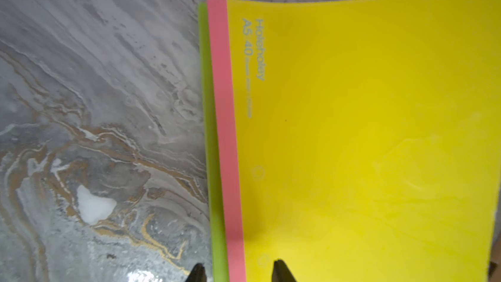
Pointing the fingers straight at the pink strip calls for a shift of 12 millimetres left and 107 millimetres up.
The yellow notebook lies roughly 109 millimetres from the fingertips.
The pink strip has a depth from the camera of 98 millimetres.
